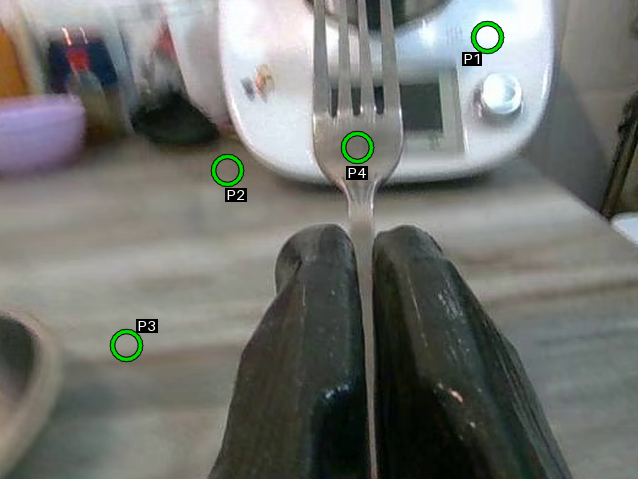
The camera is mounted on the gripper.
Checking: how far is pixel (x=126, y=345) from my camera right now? Around 9.8 inches
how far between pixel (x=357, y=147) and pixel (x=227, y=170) Around 16.1 inches
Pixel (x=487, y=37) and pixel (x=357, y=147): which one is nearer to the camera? Pixel (x=357, y=147)
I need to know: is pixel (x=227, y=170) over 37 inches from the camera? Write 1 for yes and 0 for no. 0
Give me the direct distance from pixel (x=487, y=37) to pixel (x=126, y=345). Around 14.8 inches
